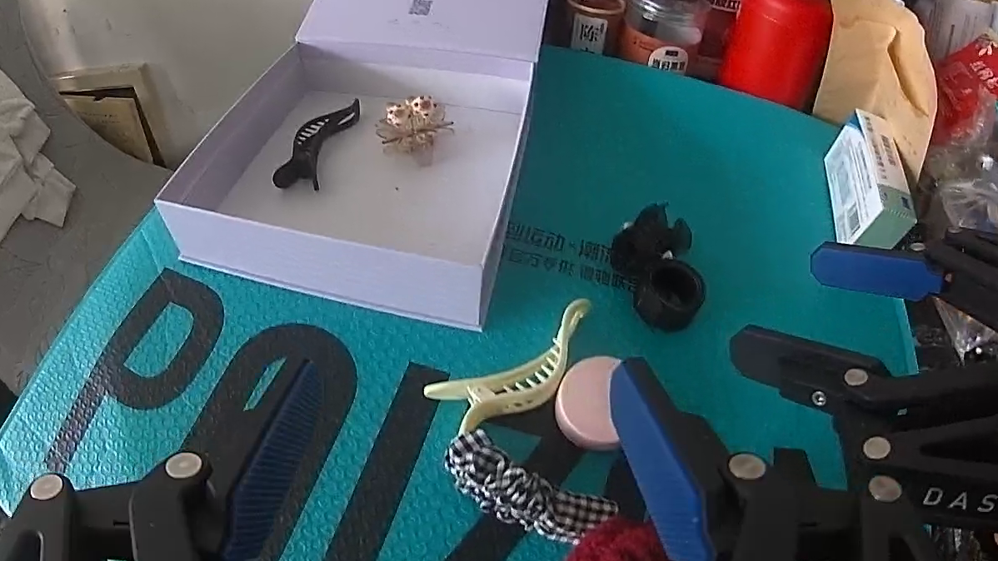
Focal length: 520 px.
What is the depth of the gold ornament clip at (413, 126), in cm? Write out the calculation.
Real size: about 5.1 cm
Endpoints: (398, 151), (431, 97)
Size in the image = sqrt((431 - 398)^2 + (151 - 97)^2) = 63 px
Depth = focal length * real size / size in the image = 520 * 5.1 / 63 = 42.1 cm
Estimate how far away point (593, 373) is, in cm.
26.7
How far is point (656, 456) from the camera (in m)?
0.086
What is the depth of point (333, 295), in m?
0.322
